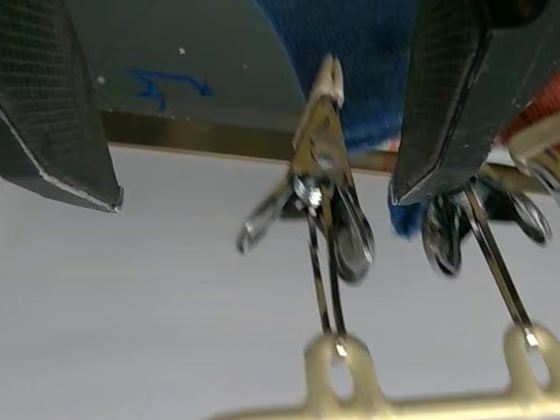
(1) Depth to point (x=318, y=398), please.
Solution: 12.2cm
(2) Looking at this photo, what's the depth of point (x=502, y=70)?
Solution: 6.3cm
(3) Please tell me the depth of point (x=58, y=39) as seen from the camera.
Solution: 8.2cm
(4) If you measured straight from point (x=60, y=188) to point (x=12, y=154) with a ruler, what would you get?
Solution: 1.2cm
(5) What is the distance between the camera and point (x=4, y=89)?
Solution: 6.9cm
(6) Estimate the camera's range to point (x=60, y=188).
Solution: 8.7cm
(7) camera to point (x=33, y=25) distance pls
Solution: 7.6cm
